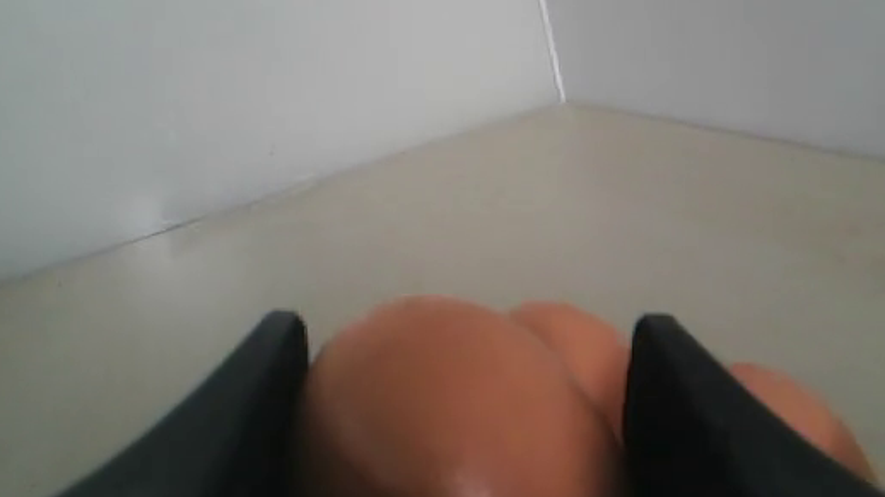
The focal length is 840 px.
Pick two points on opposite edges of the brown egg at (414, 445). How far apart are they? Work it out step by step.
Actual size ≈ 3.9 cm
Endpoints: (296, 445), (615, 445)
Apparent size = 615 − 296 = 319 px
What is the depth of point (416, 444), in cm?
9.1
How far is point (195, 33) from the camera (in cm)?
60.5
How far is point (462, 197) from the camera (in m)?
0.54
